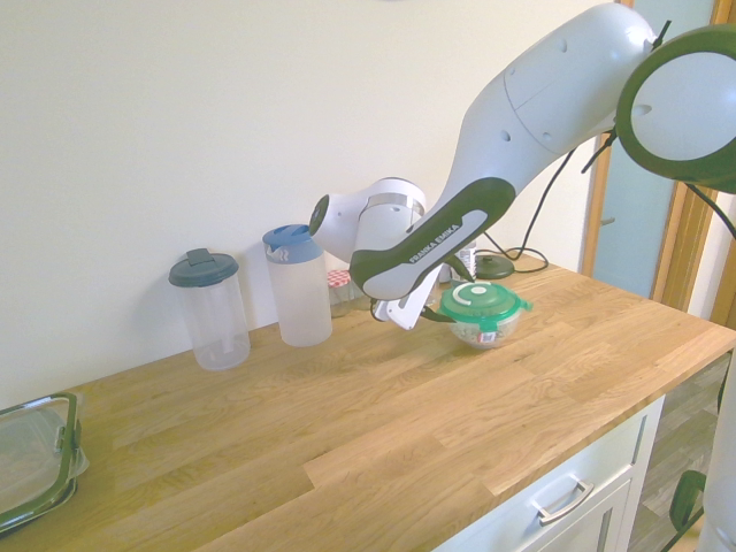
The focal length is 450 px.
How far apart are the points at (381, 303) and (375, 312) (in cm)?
1.9
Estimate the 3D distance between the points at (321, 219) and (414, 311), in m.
0.246
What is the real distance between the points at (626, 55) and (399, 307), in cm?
49.7
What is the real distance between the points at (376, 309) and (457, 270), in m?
0.177
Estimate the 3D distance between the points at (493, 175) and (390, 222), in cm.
17.5
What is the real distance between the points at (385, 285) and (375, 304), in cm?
17.9
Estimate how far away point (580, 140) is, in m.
0.447
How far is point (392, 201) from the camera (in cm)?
62.7
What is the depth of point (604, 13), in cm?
38.7
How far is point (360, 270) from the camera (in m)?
0.600
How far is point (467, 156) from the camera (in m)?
0.482
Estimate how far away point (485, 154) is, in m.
0.468
